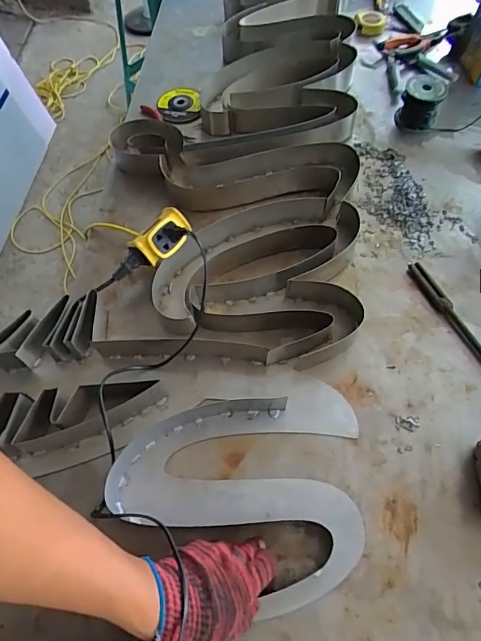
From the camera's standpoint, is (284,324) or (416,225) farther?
(416,225)

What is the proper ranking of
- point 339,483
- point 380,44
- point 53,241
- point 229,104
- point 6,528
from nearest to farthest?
point 6,528 < point 339,483 < point 229,104 < point 380,44 < point 53,241

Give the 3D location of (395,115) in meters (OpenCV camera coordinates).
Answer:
(0.294, -0.391, 0.857)

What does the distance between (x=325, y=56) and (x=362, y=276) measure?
473 mm

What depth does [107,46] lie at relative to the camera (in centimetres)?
228.9

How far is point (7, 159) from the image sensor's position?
1.738 metres

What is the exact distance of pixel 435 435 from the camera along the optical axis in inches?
21.81

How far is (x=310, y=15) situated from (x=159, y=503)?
0.989 meters

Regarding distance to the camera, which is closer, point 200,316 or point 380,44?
point 200,316

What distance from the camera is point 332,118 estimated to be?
786mm

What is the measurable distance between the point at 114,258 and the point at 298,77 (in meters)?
0.519

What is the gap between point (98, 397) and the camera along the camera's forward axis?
54.9 centimetres

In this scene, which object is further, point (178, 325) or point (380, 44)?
point (380, 44)

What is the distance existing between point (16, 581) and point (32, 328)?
357 millimetres

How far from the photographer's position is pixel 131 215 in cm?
75.8

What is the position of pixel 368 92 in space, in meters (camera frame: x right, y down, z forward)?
(0.256, -0.456, 0.898)

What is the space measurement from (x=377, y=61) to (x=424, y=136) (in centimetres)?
24.8

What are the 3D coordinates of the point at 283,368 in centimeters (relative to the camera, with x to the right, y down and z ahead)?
(5.7, 6.4, 60.4)

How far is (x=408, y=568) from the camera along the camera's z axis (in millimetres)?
486

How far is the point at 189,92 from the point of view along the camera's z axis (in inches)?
34.45

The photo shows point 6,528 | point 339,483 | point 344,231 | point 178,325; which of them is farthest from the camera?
point 344,231

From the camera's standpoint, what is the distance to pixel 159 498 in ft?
1.732

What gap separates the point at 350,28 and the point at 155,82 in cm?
41.3
